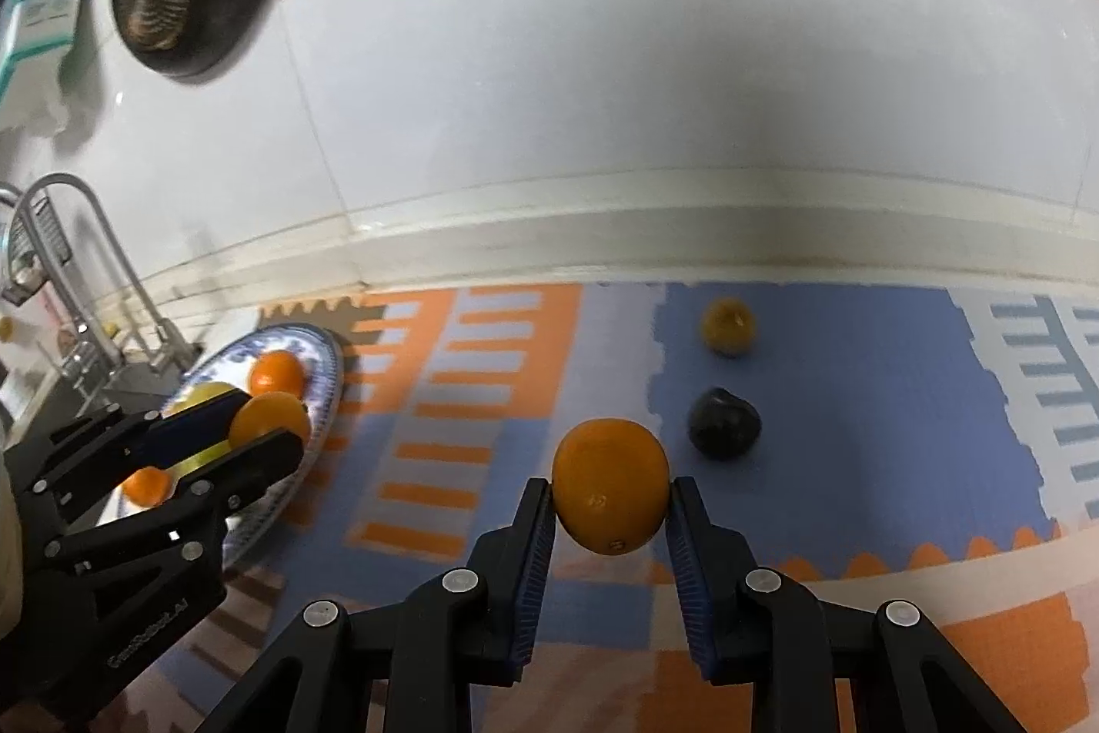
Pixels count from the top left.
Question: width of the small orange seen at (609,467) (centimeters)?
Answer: 2.8

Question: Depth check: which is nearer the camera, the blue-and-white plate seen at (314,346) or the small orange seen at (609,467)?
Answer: small orange

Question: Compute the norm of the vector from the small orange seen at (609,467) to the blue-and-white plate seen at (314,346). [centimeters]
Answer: 26.2

